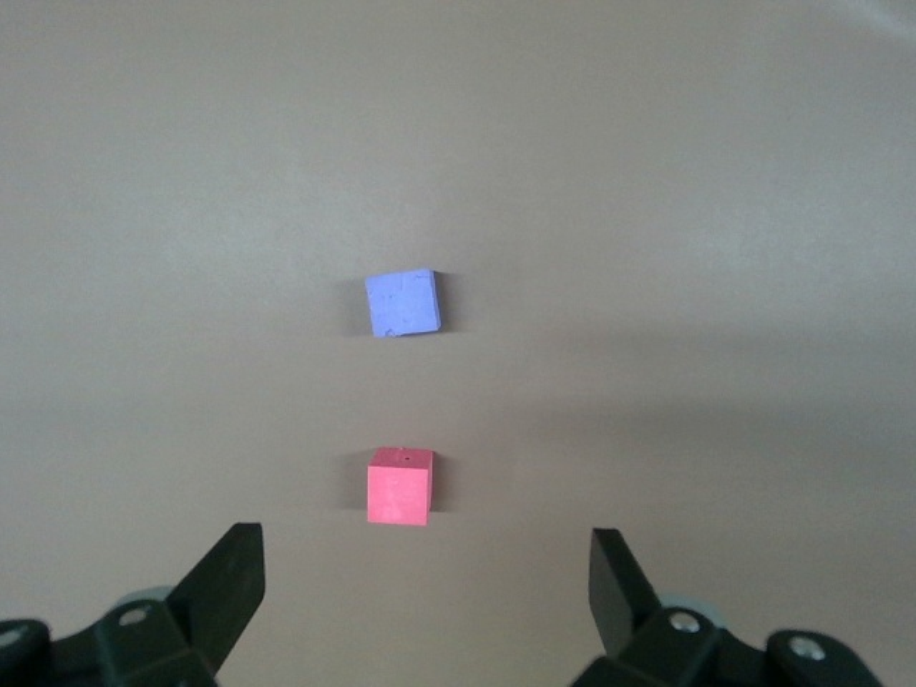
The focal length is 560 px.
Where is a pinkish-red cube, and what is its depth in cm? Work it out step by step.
Pixel: (398, 488)
Opposite edges: (397, 524), (402, 449)
Apparent size = sqrt((402 - 397)^2 + (524 - 449)^2) = 75 px
Actual size: about 7.7 cm
Distance = focal length * actual size / apparent size = 560 * 7.7 / 75 = 57.5 cm
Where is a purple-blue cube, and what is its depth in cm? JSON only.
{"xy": [402, 302], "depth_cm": 52.4}
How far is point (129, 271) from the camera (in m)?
0.585
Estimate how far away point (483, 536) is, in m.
0.614
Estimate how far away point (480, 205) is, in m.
0.569
